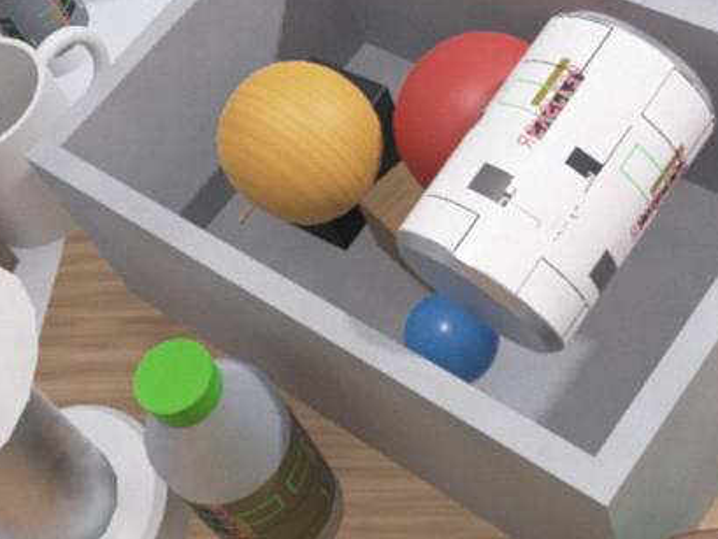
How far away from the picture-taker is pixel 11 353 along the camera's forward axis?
0.460 metres

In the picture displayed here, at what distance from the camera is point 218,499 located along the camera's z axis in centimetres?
49.9

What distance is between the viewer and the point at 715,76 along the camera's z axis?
0.532 meters

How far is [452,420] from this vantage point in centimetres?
45.9

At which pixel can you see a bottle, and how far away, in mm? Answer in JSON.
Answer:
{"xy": [237, 457], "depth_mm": 488}

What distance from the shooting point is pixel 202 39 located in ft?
2.000

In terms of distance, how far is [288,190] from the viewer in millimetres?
533

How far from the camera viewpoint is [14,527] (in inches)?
20.52

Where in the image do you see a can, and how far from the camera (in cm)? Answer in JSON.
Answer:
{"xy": [559, 179], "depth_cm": 44.7}

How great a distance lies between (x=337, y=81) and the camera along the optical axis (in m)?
0.540
